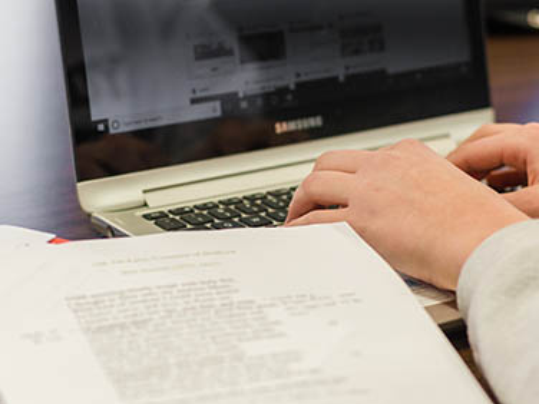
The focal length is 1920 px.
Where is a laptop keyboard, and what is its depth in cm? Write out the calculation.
Position in the image: (227, 212)
Edges: (145, 219), (291, 201)
Size in pixels = sqrt((291 - 145)**2 + (219 - 201)**2) = 147 px
Real size ~ 8.2 cm
Distance from the camera = focal length * real size / size in pixels = 1920 * 8.2 / 147 = 107.1 cm
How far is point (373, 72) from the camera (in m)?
1.158
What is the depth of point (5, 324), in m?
0.874
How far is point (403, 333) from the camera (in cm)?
88.3
